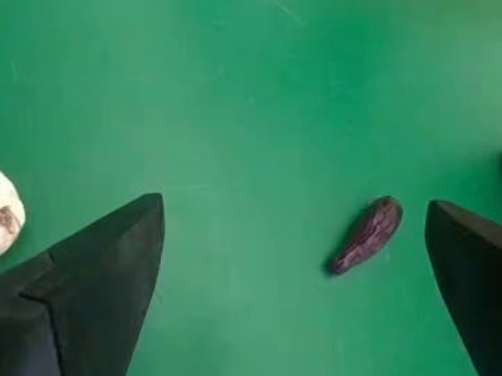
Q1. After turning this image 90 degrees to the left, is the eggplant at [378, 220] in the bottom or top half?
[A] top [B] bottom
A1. [A]

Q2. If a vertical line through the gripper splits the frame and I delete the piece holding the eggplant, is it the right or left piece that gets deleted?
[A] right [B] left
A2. [A]

